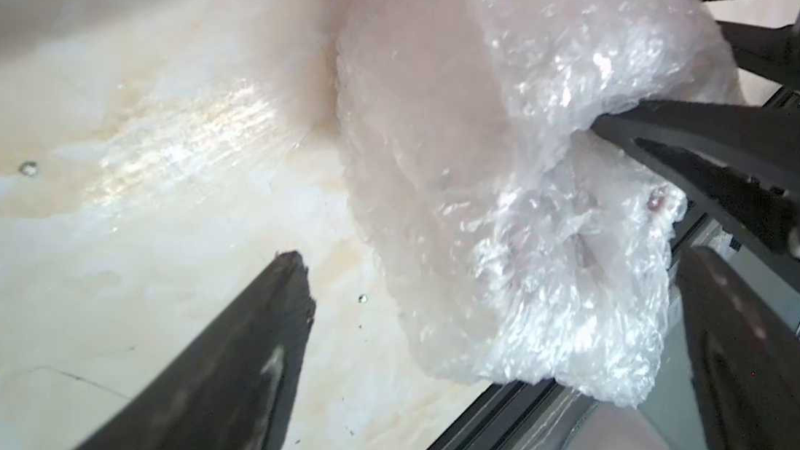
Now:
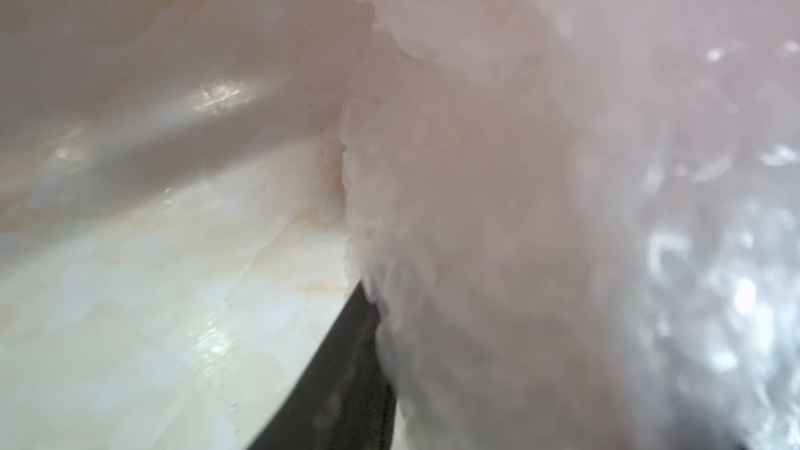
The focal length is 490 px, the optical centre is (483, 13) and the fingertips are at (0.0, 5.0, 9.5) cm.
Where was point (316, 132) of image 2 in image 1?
[324, 61]
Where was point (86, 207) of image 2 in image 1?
[181, 103]
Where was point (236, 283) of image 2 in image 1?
[275, 173]
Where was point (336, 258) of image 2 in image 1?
[342, 158]
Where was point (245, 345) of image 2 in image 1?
[284, 224]
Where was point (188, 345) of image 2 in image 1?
[246, 219]
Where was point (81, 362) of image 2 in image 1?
[179, 219]
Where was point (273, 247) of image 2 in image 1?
[299, 148]
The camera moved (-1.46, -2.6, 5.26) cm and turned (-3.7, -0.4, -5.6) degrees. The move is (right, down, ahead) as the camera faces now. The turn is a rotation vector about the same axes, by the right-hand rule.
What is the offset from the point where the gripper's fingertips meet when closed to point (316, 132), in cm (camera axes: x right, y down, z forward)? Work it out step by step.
Same point in image 1: (324, 61)
Lens distortion: small
With the camera's turn undone = (324, 61) rotated by (3.7, 0.4, 5.6) degrees = (326, 14)
Disparity in y = 14 − 132 = -118 px
Pixels from centre = 14 − 13 = 1 px
Depth = (focal length × move down − pixels from centre × move ahead) / disparity = (490 × (-2.6) − 1 × 5.26) / (-118) = (-1274 − 5.26) / (-118) = -1279.26 / (-118) = 10.8 cm
Right of the camera = (x − centre x) × depth / focal length = (316 − 483) × 10.8 / 490 = -3.7 cm
Down from the camera = (y − centre y) × depth / focal length = (132 − 13) × 10.8 / 490 = 2.6 cm
Offset = (right, down, depth) − fingertips = (-3.7, 2.6, 10.8) − (0.0, 5.0, 9.5) = (-3.7, -2.4, 1.3) cm
Is that point where the fingertips would close? no
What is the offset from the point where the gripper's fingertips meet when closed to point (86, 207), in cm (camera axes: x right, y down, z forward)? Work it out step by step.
Same point in image 1: (181, 103)
Lens distortion: small
With the camera's turn undone = (181, 103) rotated by (3.7, 0.4, 5.6) degrees = (182, 41)
Disparity in y = 41 − 207 = -166 px
Pixels from centre = 41 − 13 = 28 px
Depth = (focal length × move down − pixels from centre × move ahead) / disparity = (490 × (-2.6) − 28 × 5.26) / (-166) = (-1274 − 147.28) / (-166) = -1421.28 / (-166) = 8.6 cm
Right of the camera ≈ -7.0 cm
Down from the camera ≈ 3.2 cm
Offset = (right, down, depth) − fingertips = (-7.0, 3.2, 8.6) − (0.0, 5.0, 9.5) = (-7.0, -1.8, -0.9) cm
Is that point where the fingertips would close? no
